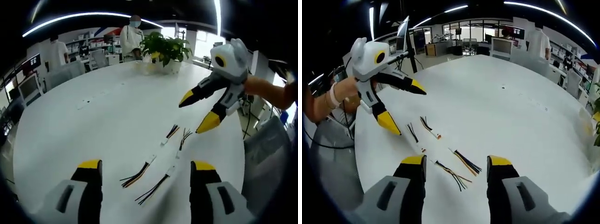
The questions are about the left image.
Question: Any idea how far the white table @ (69, 121) is from the potted plant @ (163, 51)? Reply in plain English.
Answer: A string stretched from the white table @ (69, 121) to the potted plant @ (163, 51) would measure 63.1 cm.

Question: From the camera, how far is the spot at (149, 114)? Reply in plain English.
Answer: From the viewpoint of this photo, the spot at (149, 114) is 30.3 cm away.

Question: Range to the spot at (217, 120)? Reply in plain English.
Answer: Looking through the camera, the spot at (217, 120) is about 13.6 cm away.

Question: Please report the distance between the lens and the spot at (140, 50). Reply in plain English.
Answer: Relative to the camera, the spot at (140, 50) sits at a depth of 116.7 cm.

Question: Range to the potted plant @ (163, 51)? Reply in plain English.
Answer: In camera coordinates, the potted plant @ (163, 51) has a depth of 53.1 cm.

Question: What is the depth value of the white table @ (69, 121)? Reply in plain English.
Answer: In this image, the depth of the white table @ (69, 121) is roughly 25.4 cm.

